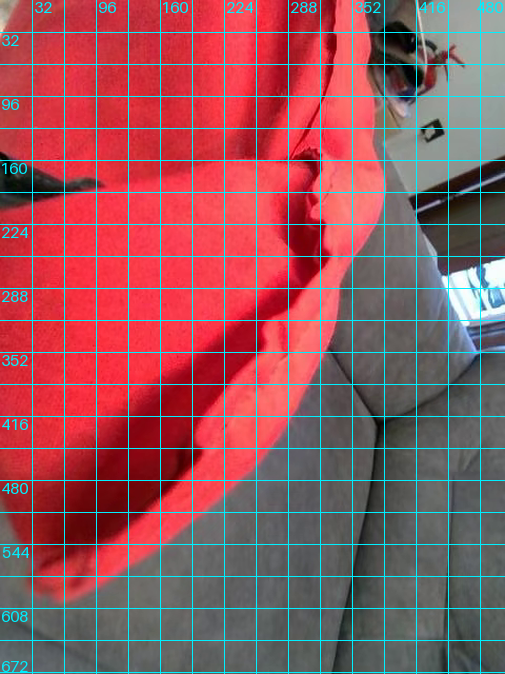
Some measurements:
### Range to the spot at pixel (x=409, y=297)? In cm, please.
about 68.0 cm

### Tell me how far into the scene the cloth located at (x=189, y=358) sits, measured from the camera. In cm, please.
about 6.6 cm

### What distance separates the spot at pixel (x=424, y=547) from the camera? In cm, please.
about 59.3 cm

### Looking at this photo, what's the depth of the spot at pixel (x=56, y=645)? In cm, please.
about 32.4 cm

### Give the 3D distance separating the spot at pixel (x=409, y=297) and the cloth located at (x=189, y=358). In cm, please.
about 67.4 cm

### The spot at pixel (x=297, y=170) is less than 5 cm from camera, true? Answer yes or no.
no

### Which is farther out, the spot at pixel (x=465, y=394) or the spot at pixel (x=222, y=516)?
the spot at pixel (x=465, y=394)

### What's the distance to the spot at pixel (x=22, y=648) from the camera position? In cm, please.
about 31.1 cm

